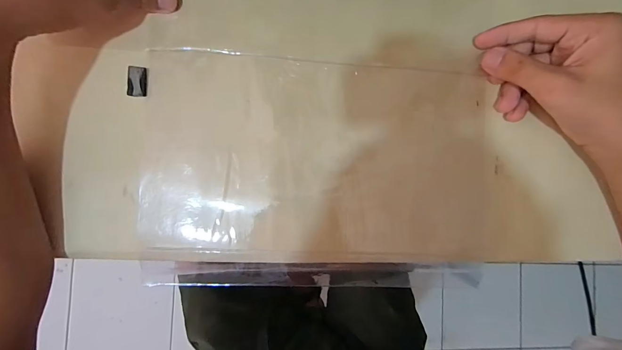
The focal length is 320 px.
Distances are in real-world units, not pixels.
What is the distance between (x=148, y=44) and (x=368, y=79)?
17.9 centimetres

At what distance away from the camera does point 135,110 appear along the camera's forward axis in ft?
0.799

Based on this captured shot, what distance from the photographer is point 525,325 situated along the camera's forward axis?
1.238 metres

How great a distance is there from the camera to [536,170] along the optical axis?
0.943 feet

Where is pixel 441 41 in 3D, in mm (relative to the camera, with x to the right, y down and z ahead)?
(116, -118, 280)

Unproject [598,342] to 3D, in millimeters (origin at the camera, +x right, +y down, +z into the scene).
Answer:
(283, 165, 312)

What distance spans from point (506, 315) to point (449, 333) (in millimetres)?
230

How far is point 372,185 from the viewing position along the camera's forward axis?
0.913 feet

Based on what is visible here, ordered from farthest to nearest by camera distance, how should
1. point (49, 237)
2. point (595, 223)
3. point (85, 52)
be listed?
1. point (595, 223)
2. point (85, 52)
3. point (49, 237)

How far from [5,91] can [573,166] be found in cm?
43.9

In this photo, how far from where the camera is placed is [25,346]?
226 millimetres

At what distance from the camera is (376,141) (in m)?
0.275

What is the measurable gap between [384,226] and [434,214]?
0.047 m

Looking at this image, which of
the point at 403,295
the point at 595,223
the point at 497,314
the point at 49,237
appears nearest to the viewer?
the point at 49,237

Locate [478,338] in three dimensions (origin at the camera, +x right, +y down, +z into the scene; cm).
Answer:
(62.9, 61.5, 119.3)

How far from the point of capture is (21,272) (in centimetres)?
21.4

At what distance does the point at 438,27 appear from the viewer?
28.1 centimetres

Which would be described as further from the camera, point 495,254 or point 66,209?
point 495,254

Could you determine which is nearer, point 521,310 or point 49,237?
point 49,237

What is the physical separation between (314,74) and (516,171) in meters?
0.200

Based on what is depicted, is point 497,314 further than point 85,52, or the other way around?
point 497,314

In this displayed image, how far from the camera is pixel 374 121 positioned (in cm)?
27.4

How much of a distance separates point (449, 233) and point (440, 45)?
0.544ft
